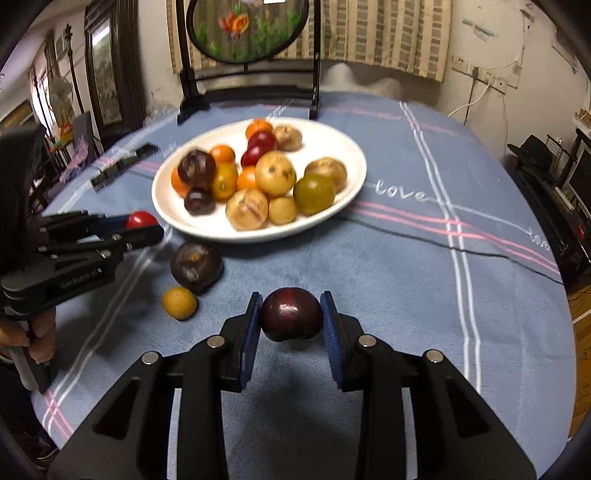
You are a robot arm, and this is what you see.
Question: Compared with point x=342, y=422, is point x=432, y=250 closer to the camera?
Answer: nope

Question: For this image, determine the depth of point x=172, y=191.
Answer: 0.246 meters

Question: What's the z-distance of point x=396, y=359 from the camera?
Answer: 0.064 meters

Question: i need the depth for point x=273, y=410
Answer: 0.113 meters

